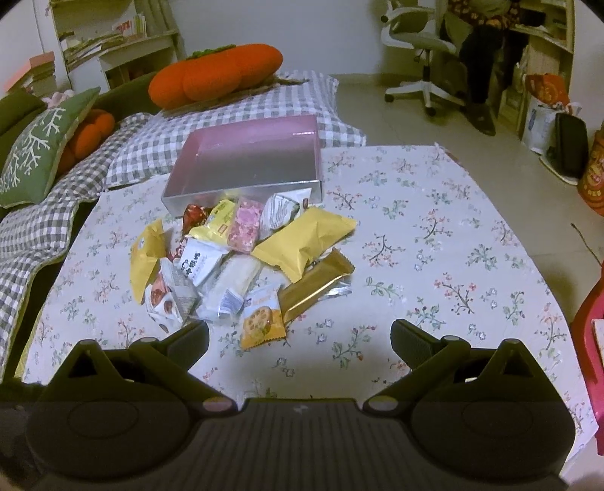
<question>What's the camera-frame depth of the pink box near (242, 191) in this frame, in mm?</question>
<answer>382 mm</answer>
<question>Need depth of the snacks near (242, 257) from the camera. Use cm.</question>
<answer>32.9 cm</answer>
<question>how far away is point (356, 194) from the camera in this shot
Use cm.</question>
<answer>41.0 cm</answer>
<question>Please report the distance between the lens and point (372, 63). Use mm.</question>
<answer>1801 mm</answer>
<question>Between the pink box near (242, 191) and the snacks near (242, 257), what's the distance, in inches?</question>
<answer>4.2 in</answer>
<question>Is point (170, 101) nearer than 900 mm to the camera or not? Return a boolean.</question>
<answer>true</answer>
